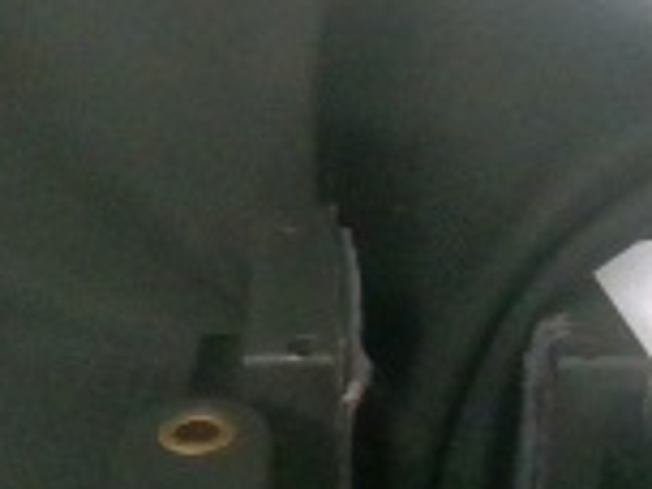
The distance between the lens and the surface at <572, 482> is 74 mm.
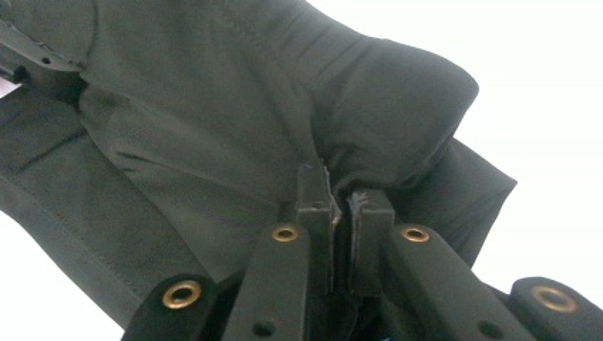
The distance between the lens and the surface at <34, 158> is 158 mm.
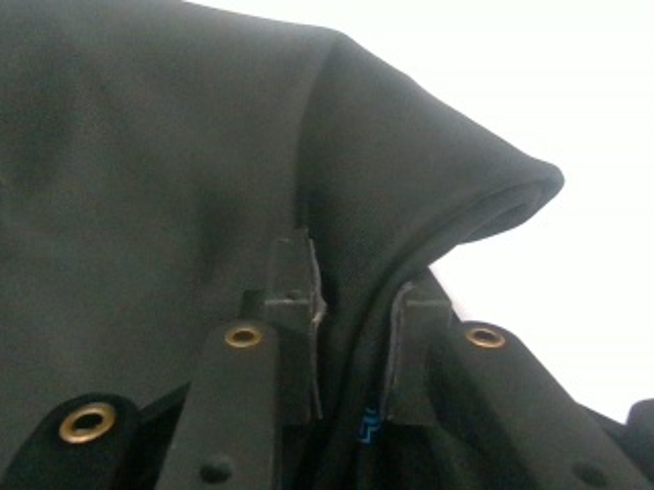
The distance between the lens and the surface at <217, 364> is 62 mm.
